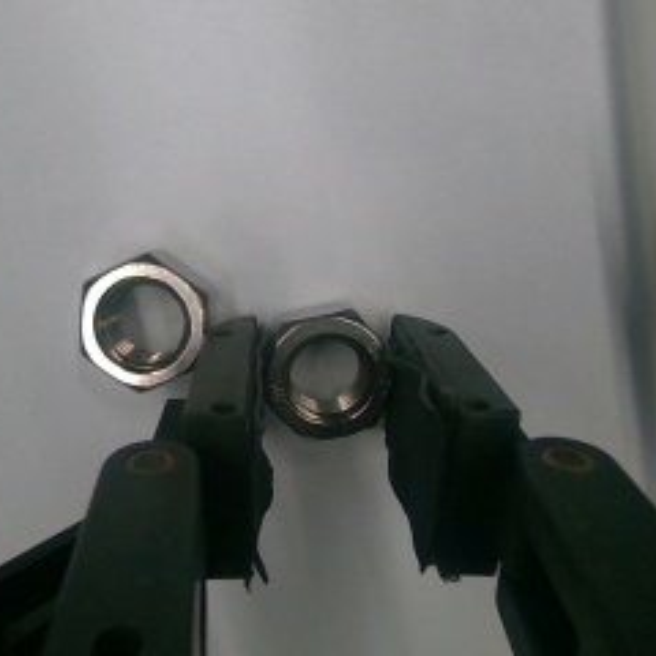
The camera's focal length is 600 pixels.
the hex nut near 138,364, width
Maybe 22 mm.
